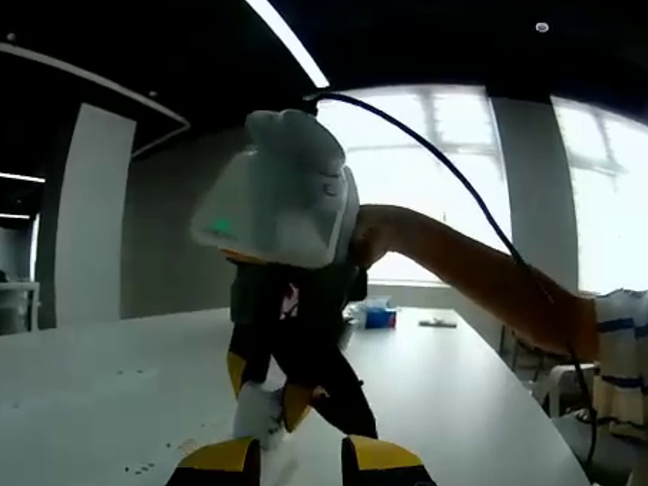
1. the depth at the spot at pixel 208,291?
9.3 feet
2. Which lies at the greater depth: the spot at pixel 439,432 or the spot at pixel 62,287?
The spot at pixel 62,287
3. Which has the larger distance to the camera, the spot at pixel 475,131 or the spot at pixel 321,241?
The spot at pixel 475,131
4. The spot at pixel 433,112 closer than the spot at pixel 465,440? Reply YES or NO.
NO
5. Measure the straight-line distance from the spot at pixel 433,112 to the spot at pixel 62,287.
11.4 feet
